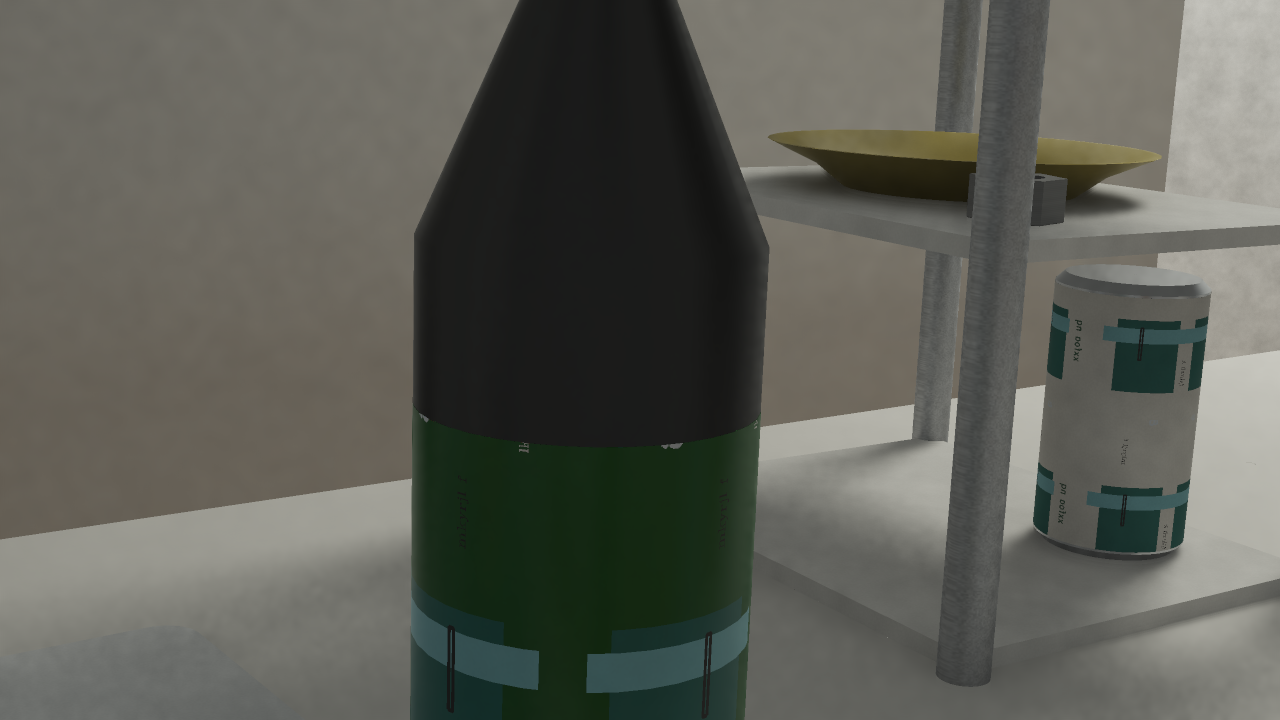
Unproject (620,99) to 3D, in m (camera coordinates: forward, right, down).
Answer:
(0.319, -0.004, -0.051)

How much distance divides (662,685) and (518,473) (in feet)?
0.178

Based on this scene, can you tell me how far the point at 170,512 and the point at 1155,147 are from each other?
927mm

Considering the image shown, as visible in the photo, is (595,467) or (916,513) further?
(916,513)

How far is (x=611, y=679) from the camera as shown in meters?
0.330

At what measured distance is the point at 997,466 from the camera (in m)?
0.573

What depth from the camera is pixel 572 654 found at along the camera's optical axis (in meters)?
0.328

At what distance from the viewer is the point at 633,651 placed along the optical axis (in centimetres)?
33.0

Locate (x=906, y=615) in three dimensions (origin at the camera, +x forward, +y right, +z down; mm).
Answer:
(636, 104, 100)

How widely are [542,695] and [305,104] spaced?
718 millimetres

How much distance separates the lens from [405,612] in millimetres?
641

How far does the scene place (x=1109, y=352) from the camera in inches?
27.22

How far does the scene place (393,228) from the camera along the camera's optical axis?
1038mm

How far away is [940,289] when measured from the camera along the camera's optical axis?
88.3 cm

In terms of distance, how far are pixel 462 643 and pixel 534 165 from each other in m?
0.100

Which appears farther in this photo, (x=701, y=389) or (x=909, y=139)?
(x=909, y=139)

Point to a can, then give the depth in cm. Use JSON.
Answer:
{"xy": [1120, 410], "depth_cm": 69.4}

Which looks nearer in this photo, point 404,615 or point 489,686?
point 489,686
